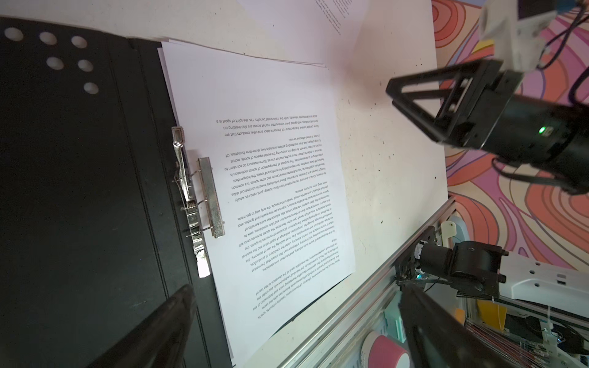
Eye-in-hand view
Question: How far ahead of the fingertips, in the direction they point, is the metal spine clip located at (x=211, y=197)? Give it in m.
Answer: about 0.102 metres

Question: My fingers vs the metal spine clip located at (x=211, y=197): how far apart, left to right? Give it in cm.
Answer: left 7.6 centimetres

